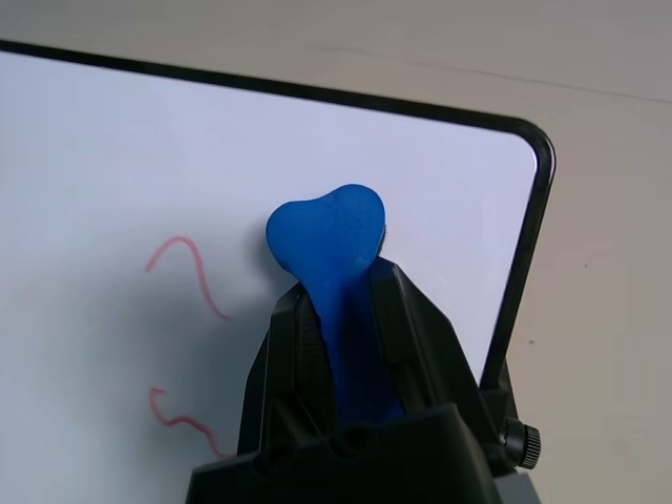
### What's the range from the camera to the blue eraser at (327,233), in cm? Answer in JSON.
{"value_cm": 12.7}

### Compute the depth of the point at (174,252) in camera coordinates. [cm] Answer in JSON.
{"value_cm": 17.4}

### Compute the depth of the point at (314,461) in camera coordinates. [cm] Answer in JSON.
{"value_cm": 6.4}

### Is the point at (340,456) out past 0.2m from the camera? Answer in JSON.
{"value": false}

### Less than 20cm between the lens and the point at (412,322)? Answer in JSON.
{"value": true}

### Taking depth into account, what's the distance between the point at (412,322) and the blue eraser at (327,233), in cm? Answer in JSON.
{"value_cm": 4.4}

